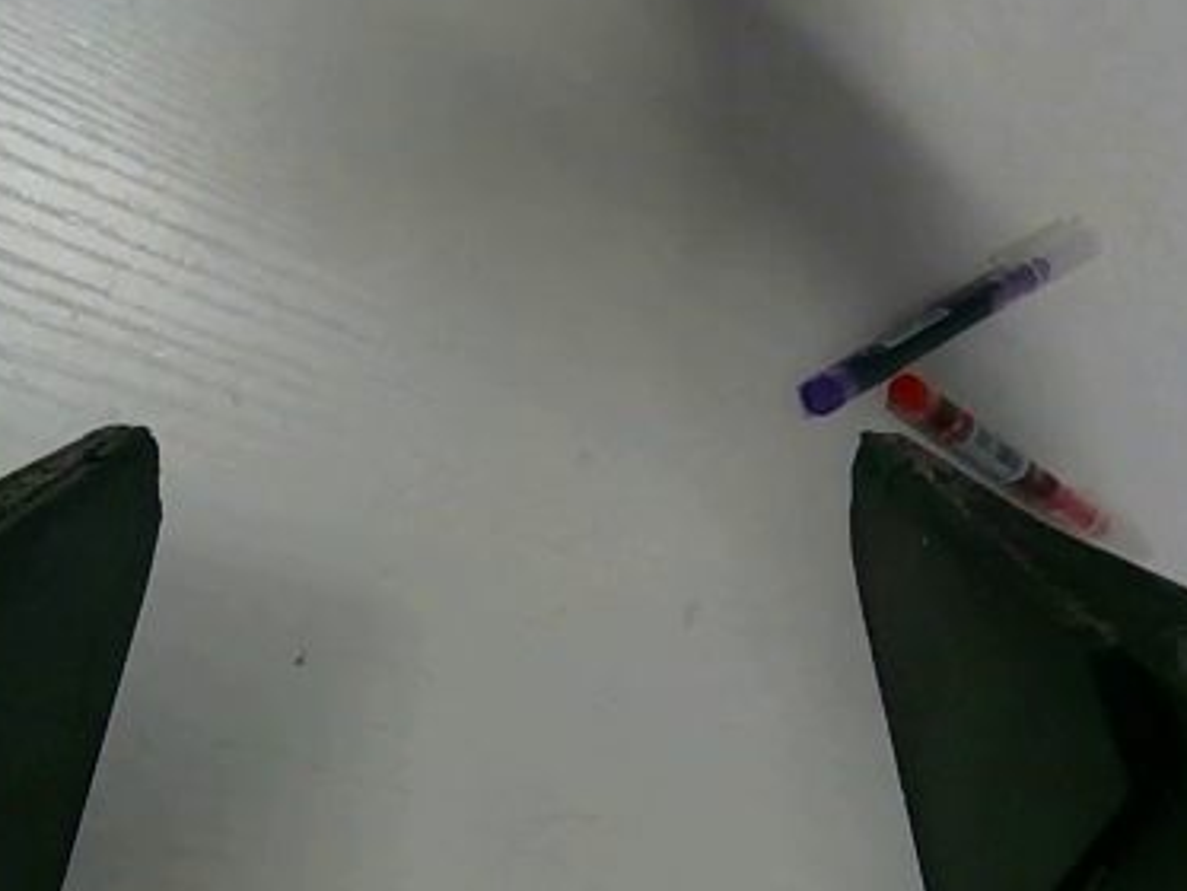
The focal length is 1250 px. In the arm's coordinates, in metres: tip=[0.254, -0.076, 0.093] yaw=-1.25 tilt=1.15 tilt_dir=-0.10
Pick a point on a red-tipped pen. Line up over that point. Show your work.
Red-tipped pen: at (1000, 459)
Going straight down, the gripper lands at: (187, 452)
Offset right in the picture ~ 0.249 m
Offset up in the picture ~ -0.003 m
Picture right, in the arm's axes = (cos(yaw), sin(yaw)) = (cos(-1.25), sin(-1.25)) = (0.315, -0.949)
Picture up, in the arm's axes = (-sin(yaw), cos(yaw)) = (0.949, 0.315)
Move = offset right * picture right + offset up * picture up = 0.249 * (0.315, -0.949) + (-0.003) * (0.949, 0.315) = (0.076, -0.237) m
New position = tip + move = (0.254, -0.076) + (0.076, -0.237) = (0.330, -0.313) m
Length of the move = sqrt(0.076**2 + (-0.237)**2) = 0.249 m
Lined up before moving (within 0.02 m)? 0.249 >= 0.02, so no
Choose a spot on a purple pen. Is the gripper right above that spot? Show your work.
Purple pen: at (946, 319)
Going straight down, the gripper lands at: (187, 452)
Offset right in the picture ~ 0.220 m
Offset up in the picture ~ 0.037 m
Picture right, in the arm's axes = (cos(yaw), sin(yaw)) = (cos(-1.25), sin(-1.25)) = (0.315, -0.949)
Picture up, in the arm's axes = (-sin(yaw), cos(yaw)) = (0.949, 0.315)
Move = offset right * picture right + offset up * picture up = 0.220 * (0.315, -0.949) + 0.037 * (0.949, 0.315) = (0.104, -0.197) m
New position = tip + move = (0.254, -0.076) + (0.104, -0.197) = (0.358, -0.273) m
Length of the move = sqrt(0.104**2 + (-0.197)**2) = 0.223 m
Lined up (within 0.02 m)? 0.223 >= 0.02, so no
